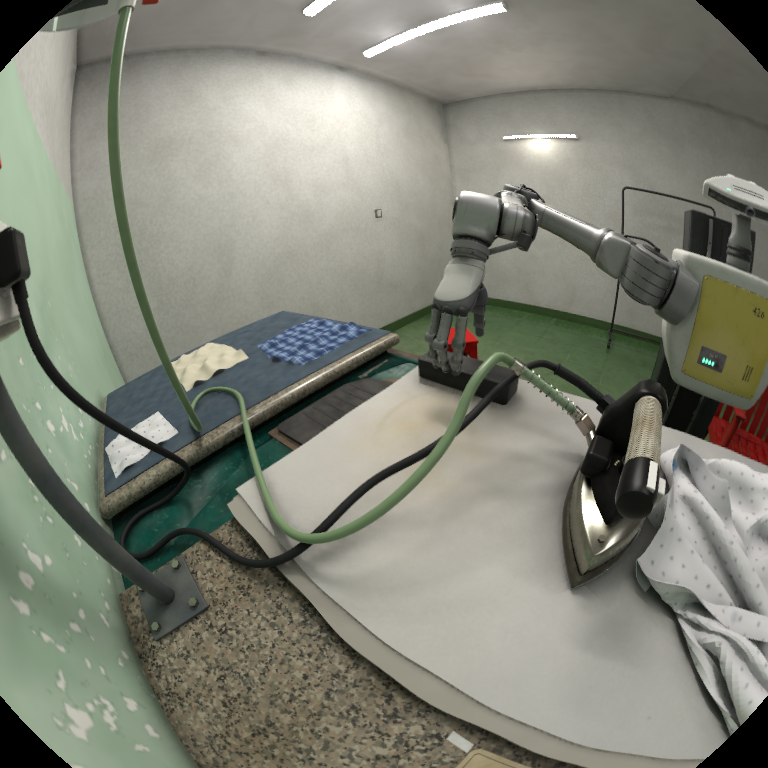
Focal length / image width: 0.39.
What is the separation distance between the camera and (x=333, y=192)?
1.994 meters

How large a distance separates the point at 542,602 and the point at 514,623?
3.4cm

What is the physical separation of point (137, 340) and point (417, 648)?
1.906 m

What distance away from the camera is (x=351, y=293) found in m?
2.467

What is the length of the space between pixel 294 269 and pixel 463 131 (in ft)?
9.021

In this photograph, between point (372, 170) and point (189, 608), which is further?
point (372, 170)

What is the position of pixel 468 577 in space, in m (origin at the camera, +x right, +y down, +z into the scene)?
(0.080, 0.184, 0.234)

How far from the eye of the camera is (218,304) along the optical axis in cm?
165.1

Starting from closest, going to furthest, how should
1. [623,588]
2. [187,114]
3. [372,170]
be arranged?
[623,588]
[187,114]
[372,170]

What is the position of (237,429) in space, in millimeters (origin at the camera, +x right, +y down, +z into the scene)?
(-265, 82, 491)

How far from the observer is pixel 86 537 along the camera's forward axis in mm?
142

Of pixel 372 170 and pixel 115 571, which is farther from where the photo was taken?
pixel 372 170

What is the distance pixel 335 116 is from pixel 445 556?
279.0 cm

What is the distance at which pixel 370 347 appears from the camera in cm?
71.1

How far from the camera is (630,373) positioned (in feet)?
6.116

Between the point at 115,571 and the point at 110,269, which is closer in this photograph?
the point at 115,571

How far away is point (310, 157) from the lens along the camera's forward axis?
5.679 feet

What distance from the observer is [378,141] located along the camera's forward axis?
2.097m

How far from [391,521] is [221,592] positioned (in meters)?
0.218

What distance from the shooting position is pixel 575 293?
8.931ft

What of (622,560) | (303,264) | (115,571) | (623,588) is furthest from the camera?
(303,264)

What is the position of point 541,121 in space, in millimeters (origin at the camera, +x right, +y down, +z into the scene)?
(1658, -2763, 1946)

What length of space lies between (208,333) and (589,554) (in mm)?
2017
